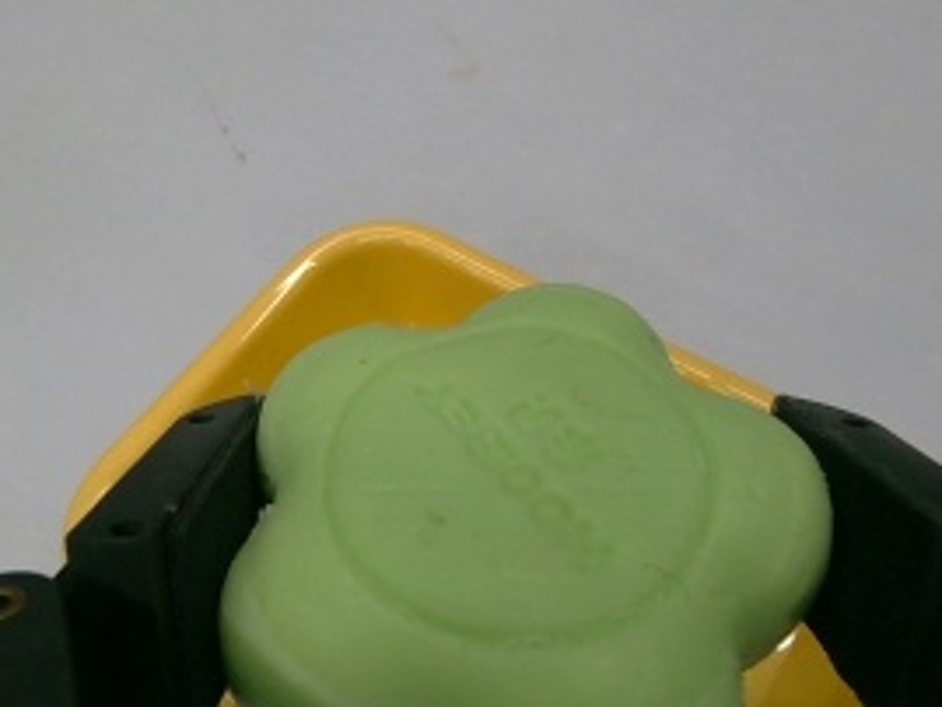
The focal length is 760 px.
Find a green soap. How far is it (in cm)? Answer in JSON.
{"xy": [530, 561], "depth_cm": 6.7}
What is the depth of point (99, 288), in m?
0.198
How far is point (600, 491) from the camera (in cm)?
7.0
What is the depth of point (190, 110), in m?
0.231
